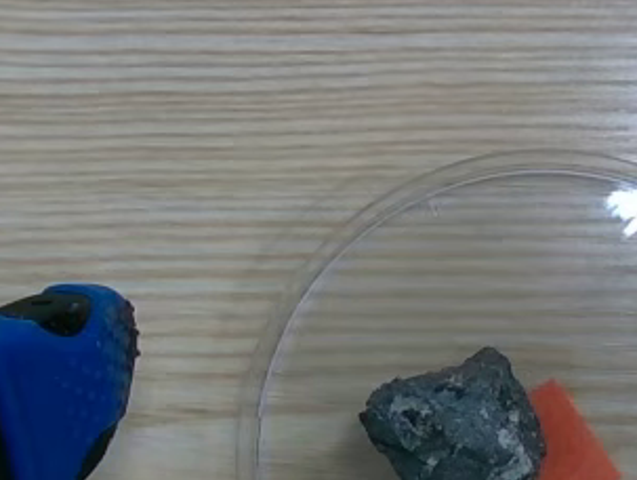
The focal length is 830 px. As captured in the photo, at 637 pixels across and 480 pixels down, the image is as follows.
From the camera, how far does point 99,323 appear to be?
10.7 cm

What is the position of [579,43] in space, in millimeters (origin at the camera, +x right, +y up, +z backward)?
(43, 33, -138)

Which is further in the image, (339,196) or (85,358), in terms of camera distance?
(339,196)

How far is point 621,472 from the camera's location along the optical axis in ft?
0.403

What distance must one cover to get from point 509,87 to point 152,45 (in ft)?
0.207

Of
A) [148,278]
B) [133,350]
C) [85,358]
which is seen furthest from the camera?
[148,278]

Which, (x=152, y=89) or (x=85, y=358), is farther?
(x=152, y=89)

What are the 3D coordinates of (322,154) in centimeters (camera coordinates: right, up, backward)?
(0.1, 1.4, -14.2)

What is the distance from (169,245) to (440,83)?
5.4cm

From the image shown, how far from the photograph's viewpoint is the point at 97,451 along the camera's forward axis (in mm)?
110

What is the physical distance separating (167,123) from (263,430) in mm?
56

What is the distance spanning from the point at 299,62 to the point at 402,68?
1.8cm

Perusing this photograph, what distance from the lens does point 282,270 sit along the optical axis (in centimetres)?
14.0

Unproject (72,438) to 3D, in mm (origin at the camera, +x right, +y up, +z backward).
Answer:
(-30, -25, -102)

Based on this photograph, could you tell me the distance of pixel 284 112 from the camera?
0.476ft

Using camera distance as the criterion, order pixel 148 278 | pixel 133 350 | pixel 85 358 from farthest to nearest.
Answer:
pixel 148 278, pixel 133 350, pixel 85 358

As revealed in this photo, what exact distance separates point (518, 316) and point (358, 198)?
33 millimetres

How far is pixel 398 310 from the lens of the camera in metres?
0.134

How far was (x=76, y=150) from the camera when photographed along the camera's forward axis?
151 mm

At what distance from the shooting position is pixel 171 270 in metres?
0.143

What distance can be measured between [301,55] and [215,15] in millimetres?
18

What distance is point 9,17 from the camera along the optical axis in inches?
6.25
